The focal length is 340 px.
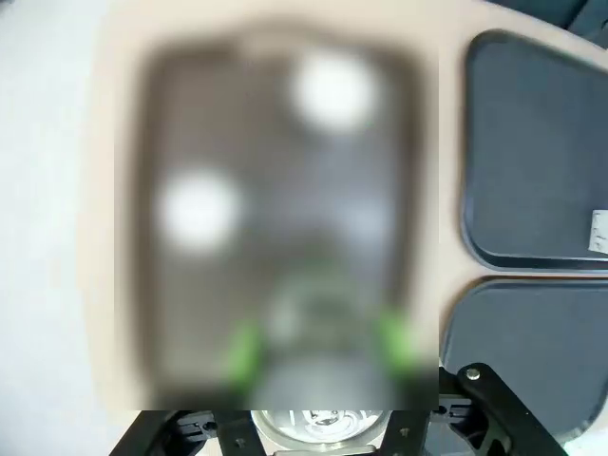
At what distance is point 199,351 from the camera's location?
14.24 inches

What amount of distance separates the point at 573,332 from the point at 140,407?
58.7cm

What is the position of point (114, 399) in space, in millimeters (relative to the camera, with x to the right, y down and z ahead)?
(-258, 227, 382)

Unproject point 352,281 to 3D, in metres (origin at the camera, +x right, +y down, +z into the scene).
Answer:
(0.049, 0.049, 0.343)

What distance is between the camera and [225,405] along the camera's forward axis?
0.10 metres

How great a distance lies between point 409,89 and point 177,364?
0.40m

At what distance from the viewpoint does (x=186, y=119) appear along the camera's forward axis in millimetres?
327

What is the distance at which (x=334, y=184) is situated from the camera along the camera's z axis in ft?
1.08

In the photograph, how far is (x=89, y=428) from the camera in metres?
0.39

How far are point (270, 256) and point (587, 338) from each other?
0.45 metres

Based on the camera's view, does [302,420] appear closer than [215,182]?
Yes

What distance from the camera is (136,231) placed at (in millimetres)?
345

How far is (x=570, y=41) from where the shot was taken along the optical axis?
0.30m

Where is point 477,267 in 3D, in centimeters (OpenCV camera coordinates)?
(18.9, 3.8, 34.1)

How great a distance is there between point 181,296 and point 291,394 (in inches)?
10.79

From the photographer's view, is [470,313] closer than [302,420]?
No

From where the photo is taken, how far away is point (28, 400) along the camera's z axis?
40.0 cm

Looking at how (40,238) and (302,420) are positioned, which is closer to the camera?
(302,420)

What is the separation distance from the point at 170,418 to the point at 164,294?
0.28 meters

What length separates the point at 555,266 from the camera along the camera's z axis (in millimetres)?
336

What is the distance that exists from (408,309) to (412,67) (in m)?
0.25
